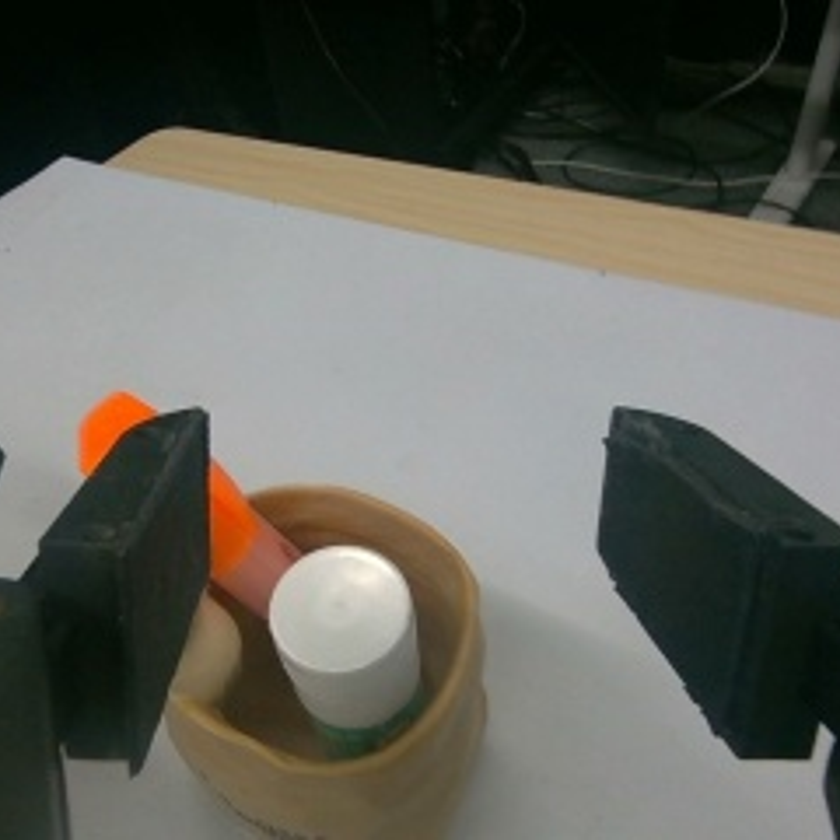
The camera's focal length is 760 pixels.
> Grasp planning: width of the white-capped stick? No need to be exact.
About 1 in.
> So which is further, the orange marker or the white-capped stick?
Looks like the orange marker.
